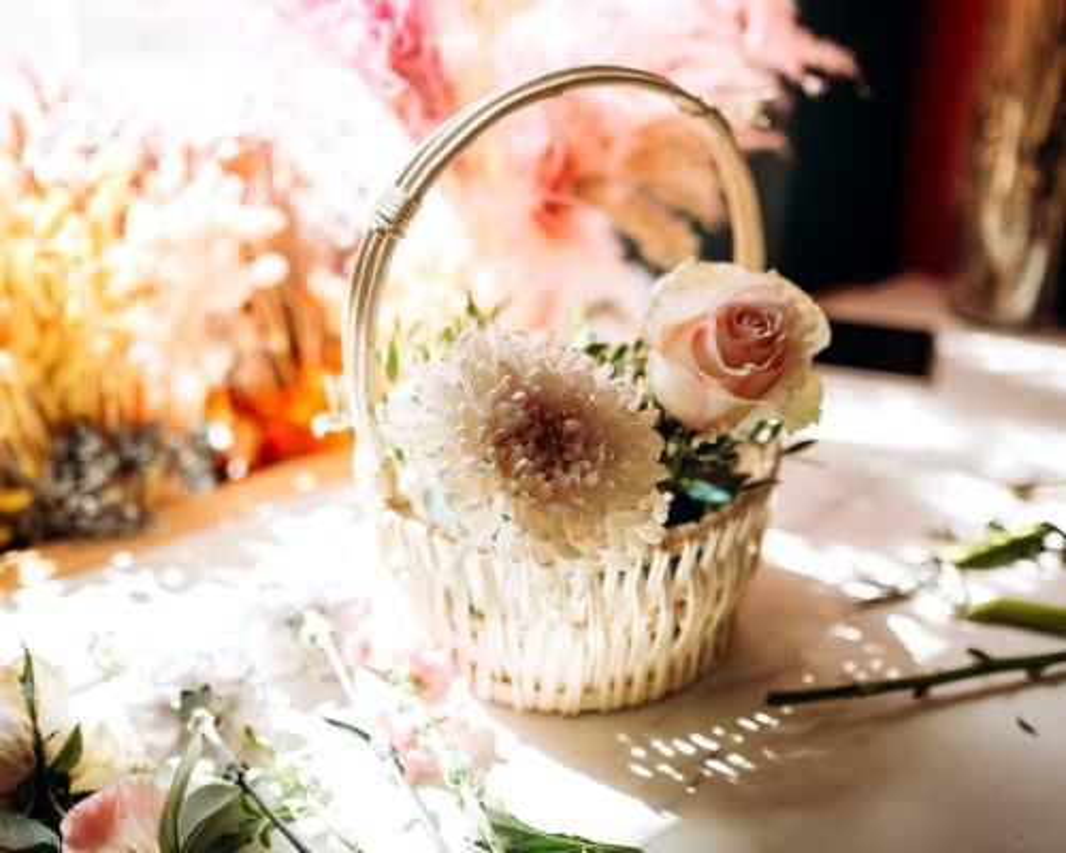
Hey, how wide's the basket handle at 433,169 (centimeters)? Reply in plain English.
The physical width of the basket handle at 433,169 comes out to 17.1 cm.
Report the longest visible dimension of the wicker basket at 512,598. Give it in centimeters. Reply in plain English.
The span of the wicker basket at 512,598 along its longest direction is 26.5 cm.
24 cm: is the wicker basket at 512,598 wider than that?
No
